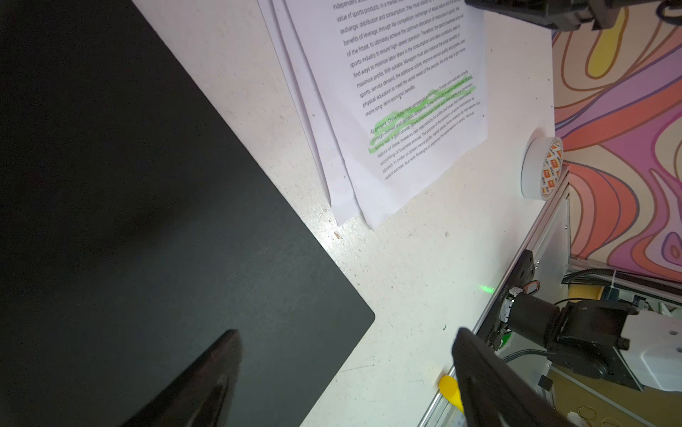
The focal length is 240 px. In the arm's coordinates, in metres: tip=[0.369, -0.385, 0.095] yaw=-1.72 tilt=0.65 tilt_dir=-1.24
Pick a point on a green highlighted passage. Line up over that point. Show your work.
Green highlighted passage: pixel (389, 126)
Going straight down, the gripper lands at: (272, 273)
Offset right in the picture ≈ 0.101 m
Offset up in the picture ≈ 0.094 m
Picture right, in the arm's axes = (cos(yaw), sin(yaw)) = (cos(-1.72), sin(-1.72)) = (-0.149, -0.989)
Picture up, in the arm's axes = (-sin(yaw), cos(yaw)) = (0.989, -0.149)
Move = offset right × picture right + offset up × picture up = 0.101 × (-0.149, -0.989) + 0.094 × (0.989, -0.149) = (0.078, -0.114) m
Goal = tip + move = (0.369, -0.385) + (0.078, -0.114) = (0.447, -0.499) m
Distance to move = √(0.078² + (-0.114)²) = 0.138 m
Already lined up (within 0.02 m)? 0.138 ≥ 0.02, so no
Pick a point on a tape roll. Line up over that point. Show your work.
Tape roll: pixel (543, 161)
Going straight down, the gripper lands at: (272, 273)
Offset right in the picture ≈ 0.385 m
Offset up in the picture ≈ 0.070 m
Picture right, in the arm's axes = (cos(yaw), sin(yaw)) = (cos(-1.72), sin(-1.72)) = (-0.149, -0.989)
Picture up, in the arm's axes = (-sin(yaw), cos(yaw)) = (0.989, -0.149)
Move = offset right × picture right + offset up × picture up = 0.385 × (-0.149, -0.989) + 0.070 × (0.989, -0.149) = (0.012, -0.391) m
Goal = tip + move = (0.369, -0.385) + (0.012, -0.391) = (0.381, -0.776) m
Distance to move = √(0.012² + (-0.391)²) = 0.391 m
Already lined up (within 0.02 m)? 0.391 ≥ 0.02, so no
